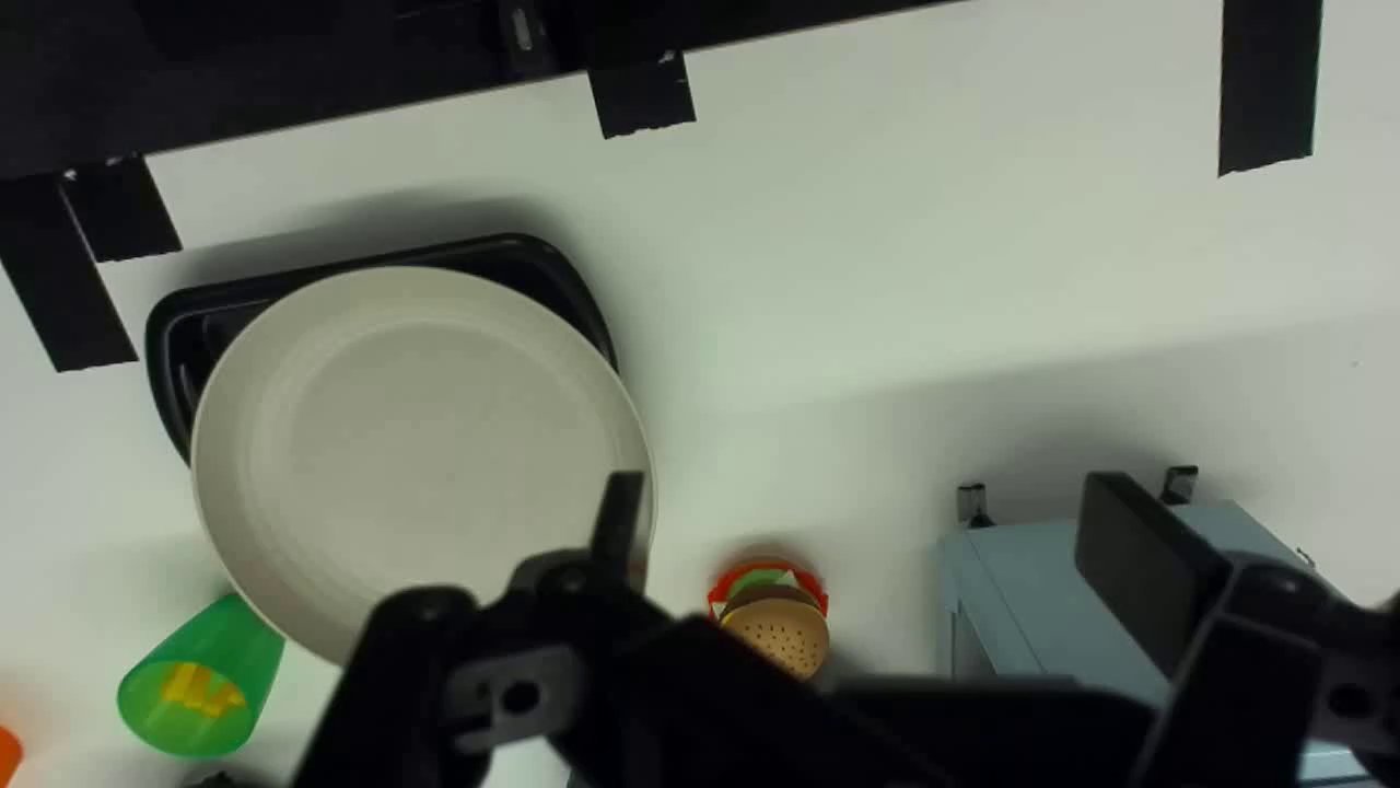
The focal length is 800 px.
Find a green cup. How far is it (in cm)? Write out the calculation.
Location: (191, 693)
Edges: (164, 641), (252, 729)
Size in pixels = √((252 − 164)² + (729 − 641)²) = 124 px
True size ≈ 7.5 cm
Distance from the camera = focal length × true size ÷ size in pixels = 800 × 7.5 ÷ 124 = 48.4 cm
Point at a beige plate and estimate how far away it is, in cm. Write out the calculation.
Location: (416, 423)
Edges: (214, 544), (586, 341)
Size in pixels = √((586 − 214)² + (544 − 341)²) = 424 px
True size ≈ 24.2 cm
Distance from the camera = focal length × true size ÷ size in pixels = 800 × 24.2 ÷ 424 = 45.7 cm
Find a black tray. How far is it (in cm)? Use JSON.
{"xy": [201, 315], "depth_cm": 43.3}
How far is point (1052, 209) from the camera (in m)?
0.439
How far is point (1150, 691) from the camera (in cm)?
36.3
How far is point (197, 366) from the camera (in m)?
0.452
